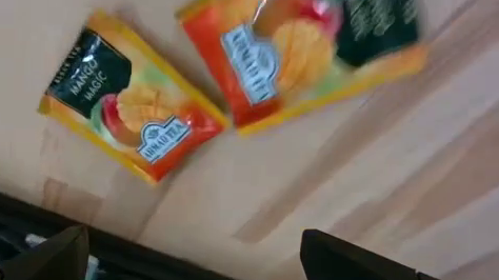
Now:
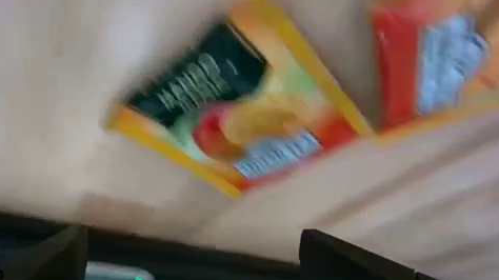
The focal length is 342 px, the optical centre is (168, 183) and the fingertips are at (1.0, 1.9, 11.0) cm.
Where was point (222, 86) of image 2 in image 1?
[107, 81]
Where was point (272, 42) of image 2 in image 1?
[126, 46]
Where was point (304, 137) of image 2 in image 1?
[178, 125]
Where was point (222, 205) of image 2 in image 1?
[153, 200]
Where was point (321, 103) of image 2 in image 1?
[180, 95]
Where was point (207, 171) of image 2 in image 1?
[124, 157]
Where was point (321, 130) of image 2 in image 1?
[188, 118]
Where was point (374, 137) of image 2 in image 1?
[234, 128]
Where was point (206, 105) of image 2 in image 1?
[100, 95]
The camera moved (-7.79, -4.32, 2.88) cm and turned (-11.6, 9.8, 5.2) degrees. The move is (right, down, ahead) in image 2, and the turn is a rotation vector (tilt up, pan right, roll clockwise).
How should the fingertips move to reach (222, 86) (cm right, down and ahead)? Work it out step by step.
Same point in image 1: (107, 81)
Lens distortion: small
Corrected for the turn = (107, 81) rotated by (11.6, -9.8, -5.2) degrees = (22, 2)
Disparity in x = 22 - 222 = -200 px
Pixels from centre = 22 - 168 = -146 px
Depth = (focal length · move right - pixels from centre · move ahead) / disparity = (342 · (-7.79) - (-146) · 2.88) / (-200) = (-2664.18 - (-420.48)) / (-200) = -2243.7 / (-200) = 11.2 cm
Right of the camera = (x - centre x) · depth / focal length = (222 - 168) · 11.2 / 342 = 1.8 cm
Down from the camera = (y - centre y) · depth / focal length = (86 - 183) · 11.2 / 342 = -3.2 cm
From the fingertips = (right, down, depth) - fingertips = (1.8, -3.2, 11.2) - (1.0, 1.9, 11.0) = (0.8, -5.1, 0.2) cm
Between the fingers? no
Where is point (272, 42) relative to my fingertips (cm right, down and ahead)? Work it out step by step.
Same point in image 1: (126, 46)
Lens distortion: small
Corrected for the turn = (126, 46) rotated by (11.6, -9.8, -5.2) degrees = (38, -43)
Disparity in x = 38 - 272 = -234 px
Pixels from centre = 38 - 168 = -130 px
Depth = (focal length · move right - pixels from centre · move ahead) / disparity = (342 · (-7.79) - (-130) · 2.88) / (-234) = (-2664.18 - (-374.4)) / (-234) = -2289.78 / (-234) = 9.8 cm
Right of the camera = (x - centre x) · depth / focal length = (272 - 168) · 9.8 / 342 = 3.0 cm
Down from the camera = (y - centre y) · depth / focal length = (42 - 183) · 9.8 / 342 = -4.0 cm
From the fingertips = (right, down, depth) - fingertips = (3.0, -4.0, 9.8) - (1.0, 1.9, 11.0) = (2.0, -5.9, -1.2) cm
Between the fingers? no
